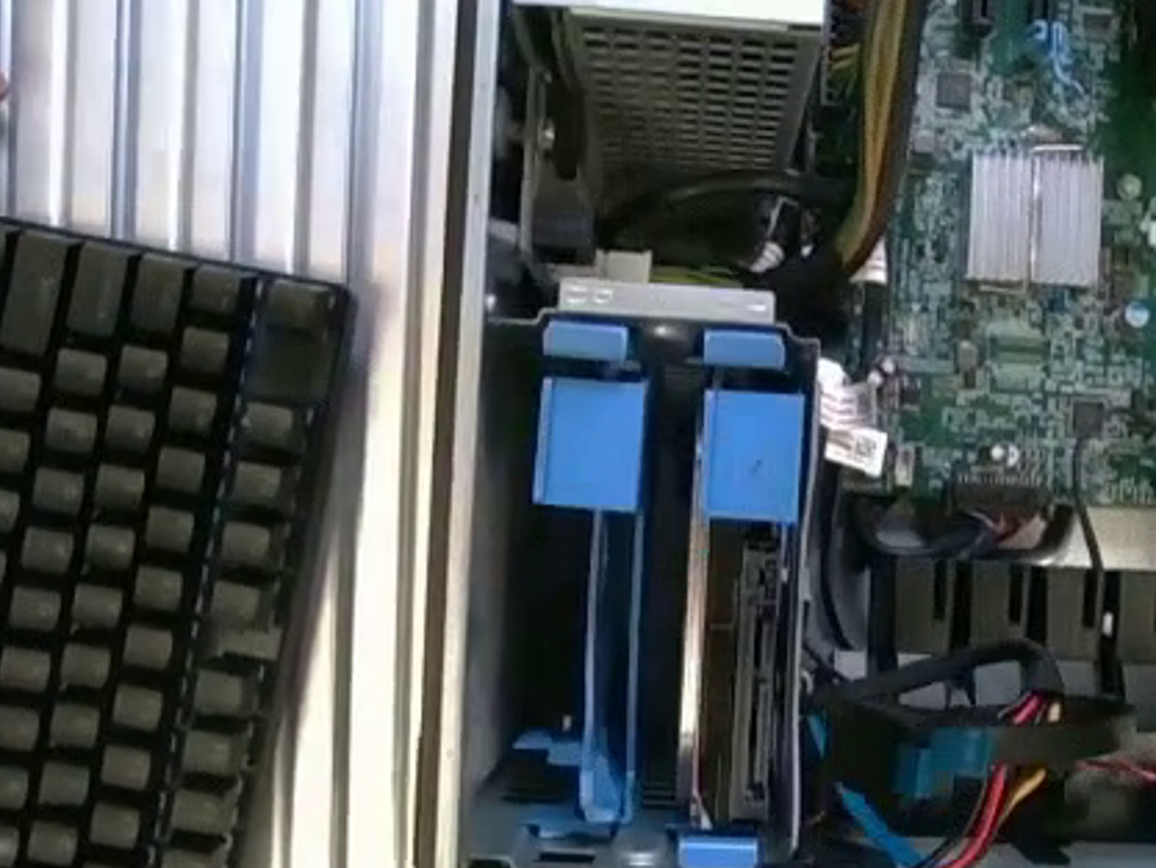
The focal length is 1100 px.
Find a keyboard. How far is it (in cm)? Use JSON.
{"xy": [112, 495], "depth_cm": 34.3}
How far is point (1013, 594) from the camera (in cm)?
29.5
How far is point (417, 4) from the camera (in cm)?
38.2
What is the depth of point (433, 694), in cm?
21.3
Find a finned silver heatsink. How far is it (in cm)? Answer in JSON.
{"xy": [1038, 201], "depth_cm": 36.0}
